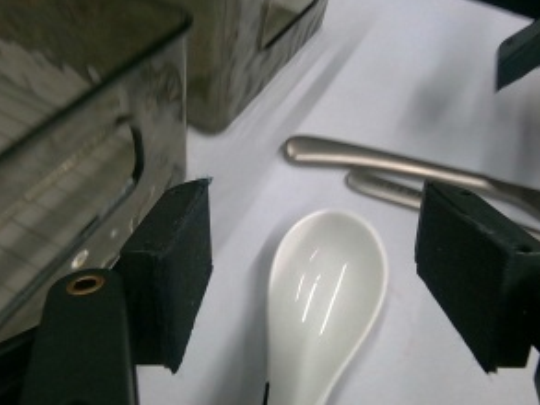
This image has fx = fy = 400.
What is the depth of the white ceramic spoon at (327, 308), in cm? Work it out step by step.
Physical size ≈ 4.4 cm
Edges: (268, 308), (378, 308)
Apparent size = 378 − 268 = 110 px
Distance from the camera = focal length × physical size ÷ apparent size = 400 × 4.4 ÷ 110 = 16.0 cm
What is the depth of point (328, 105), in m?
0.23
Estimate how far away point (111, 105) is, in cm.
10.7
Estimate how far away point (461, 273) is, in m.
0.08
